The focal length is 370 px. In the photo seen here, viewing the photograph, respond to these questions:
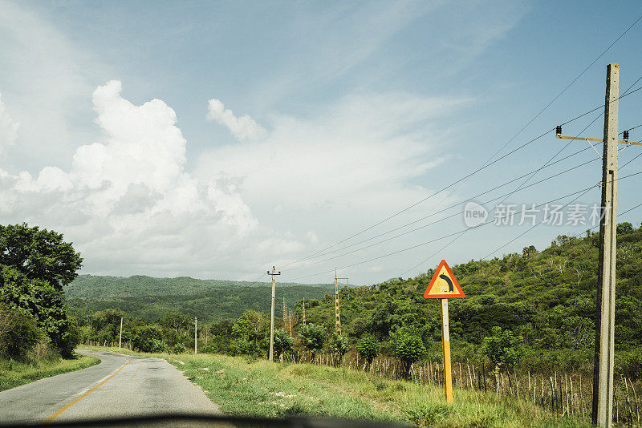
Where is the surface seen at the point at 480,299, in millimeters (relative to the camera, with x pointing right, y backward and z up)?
(19580, -45594, -10505)

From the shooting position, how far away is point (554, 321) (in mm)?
33719

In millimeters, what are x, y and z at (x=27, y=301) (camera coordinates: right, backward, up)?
(-21696, -27438, -6500)

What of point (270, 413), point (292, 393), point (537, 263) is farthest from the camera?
point (537, 263)

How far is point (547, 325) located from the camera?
33.9m

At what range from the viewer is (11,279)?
27344 mm

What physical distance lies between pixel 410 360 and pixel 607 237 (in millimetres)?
14920

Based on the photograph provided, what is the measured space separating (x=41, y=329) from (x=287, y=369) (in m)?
20.2

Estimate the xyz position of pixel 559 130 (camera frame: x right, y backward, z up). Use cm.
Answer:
(644, -1000, 226)

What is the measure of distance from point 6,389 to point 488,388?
728 inches

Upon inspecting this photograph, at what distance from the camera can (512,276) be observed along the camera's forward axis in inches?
2265

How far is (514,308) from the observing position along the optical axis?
3925 centimetres

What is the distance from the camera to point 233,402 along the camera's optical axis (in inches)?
368

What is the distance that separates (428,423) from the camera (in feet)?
23.9

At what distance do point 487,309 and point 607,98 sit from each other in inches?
1451

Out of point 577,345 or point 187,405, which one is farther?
point 577,345

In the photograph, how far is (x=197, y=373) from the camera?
61.3 feet

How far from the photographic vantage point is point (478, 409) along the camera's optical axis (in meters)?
7.11

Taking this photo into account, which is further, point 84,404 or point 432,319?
point 432,319

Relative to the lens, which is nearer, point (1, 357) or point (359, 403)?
point (359, 403)

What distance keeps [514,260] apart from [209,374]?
217ft

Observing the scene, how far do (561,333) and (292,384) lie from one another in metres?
27.8

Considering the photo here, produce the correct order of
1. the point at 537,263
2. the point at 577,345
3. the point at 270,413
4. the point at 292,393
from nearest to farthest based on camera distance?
the point at 270,413 → the point at 292,393 → the point at 577,345 → the point at 537,263
